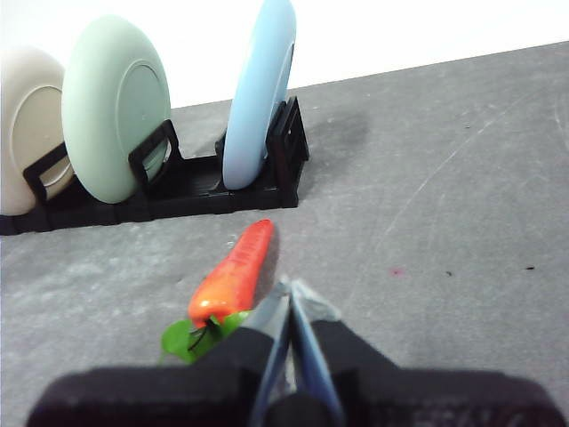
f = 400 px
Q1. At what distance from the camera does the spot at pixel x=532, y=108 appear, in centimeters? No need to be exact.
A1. Measured from the camera, the spot at pixel x=532, y=108 is 47 cm away.

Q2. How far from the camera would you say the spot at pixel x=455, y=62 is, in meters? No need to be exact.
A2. The spot at pixel x=455, y=62 lies at roughly 0.67 m from the camera.

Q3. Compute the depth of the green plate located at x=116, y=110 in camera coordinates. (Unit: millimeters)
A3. The distance from the camera to the green plate located at x=116, y=110 is 385 mm.

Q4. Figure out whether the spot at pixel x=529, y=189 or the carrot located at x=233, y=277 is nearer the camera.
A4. The nearer to the camera, of the carrot located at x=233, y=277 and the spot at pixel x=529, y=189, is the carrot located at x=233, y=277.

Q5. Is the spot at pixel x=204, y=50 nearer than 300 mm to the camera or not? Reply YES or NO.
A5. NO

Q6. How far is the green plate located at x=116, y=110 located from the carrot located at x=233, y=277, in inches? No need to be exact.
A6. Taking depth into account, the green plate located at x=116, y=110 and the carrot located at x=233, y=277 are 8 in apart.

